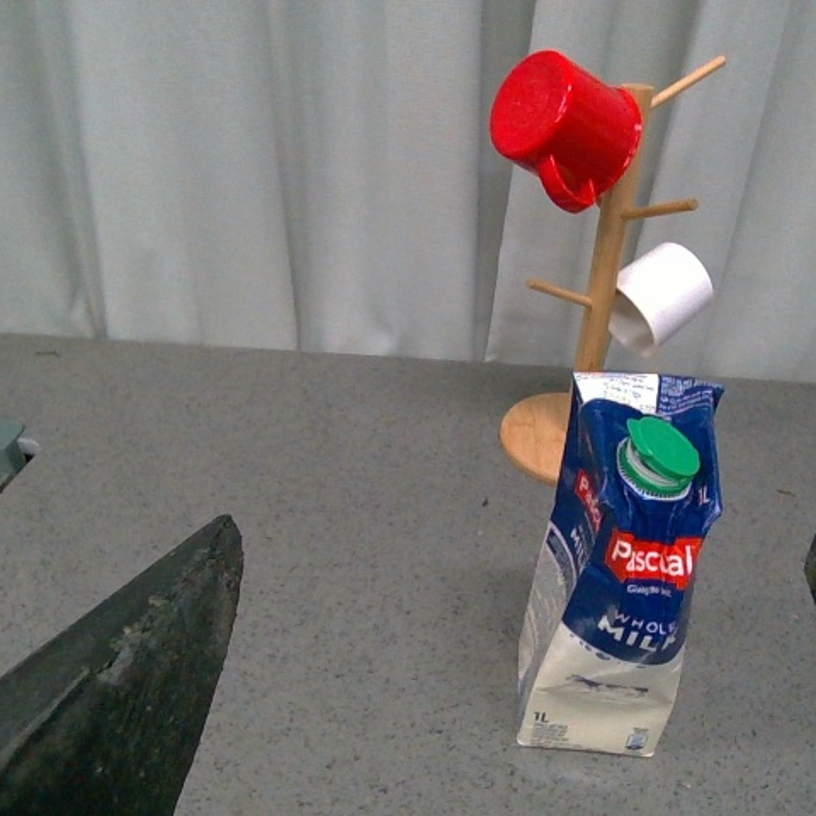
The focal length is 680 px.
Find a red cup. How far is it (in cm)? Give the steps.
Position in the image: (565, 126)
Edge pixels: (510, 72), (621, 175)
Apparent span = sqrt((621 - 510)^2 + (175 - 72)^2) = 151 px
True span ≈ 9.3 cm
Depth = focal length * true span / apparent span = 680 * 9.3 / 151 = 41.9 cm
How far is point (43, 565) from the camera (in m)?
0.450
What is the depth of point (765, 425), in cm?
64.6
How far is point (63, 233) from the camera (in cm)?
66.8
